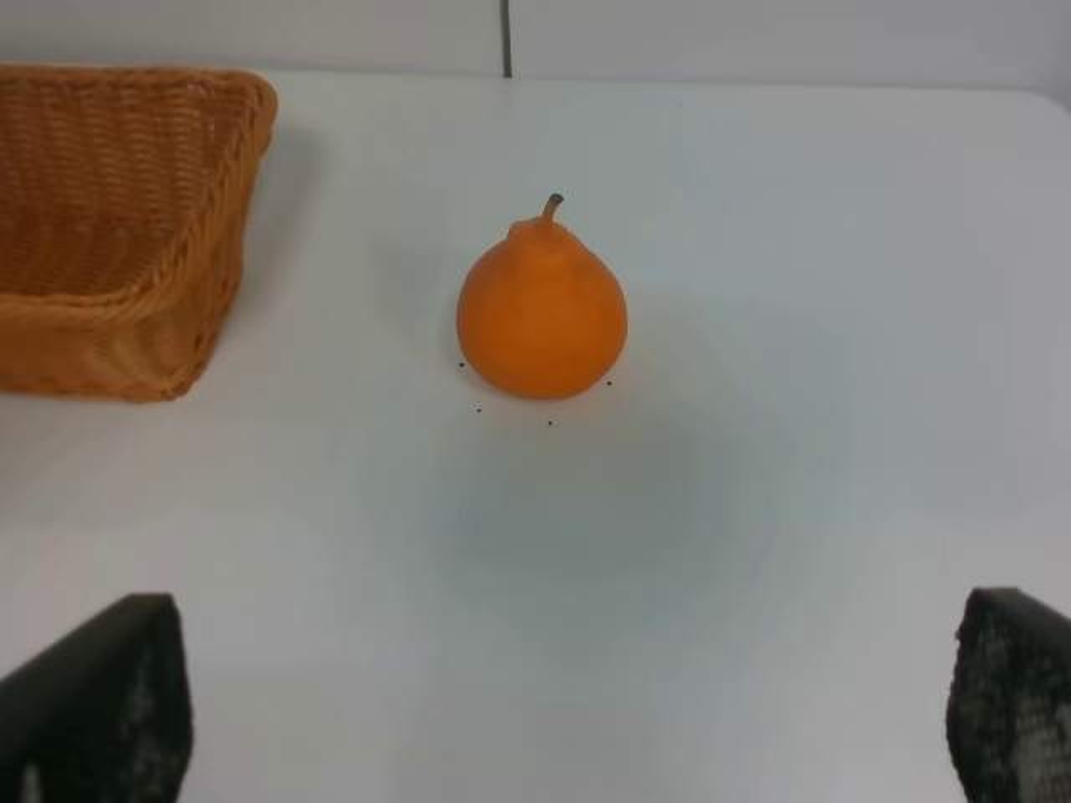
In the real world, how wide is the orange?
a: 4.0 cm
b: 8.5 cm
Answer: b
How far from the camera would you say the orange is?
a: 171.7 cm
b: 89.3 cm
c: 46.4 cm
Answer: c
